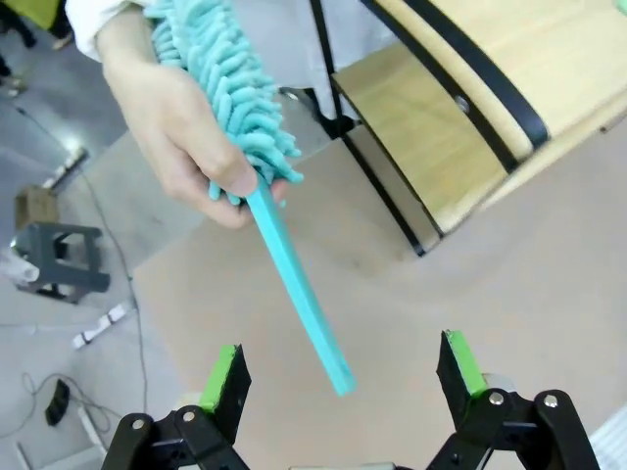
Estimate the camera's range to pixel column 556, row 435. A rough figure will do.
Depth: 3 in.
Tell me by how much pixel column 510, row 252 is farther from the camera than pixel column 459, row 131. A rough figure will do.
5 in more distance.
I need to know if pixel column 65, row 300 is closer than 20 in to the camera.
no
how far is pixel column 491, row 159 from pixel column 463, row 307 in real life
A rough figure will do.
I get 8 in.
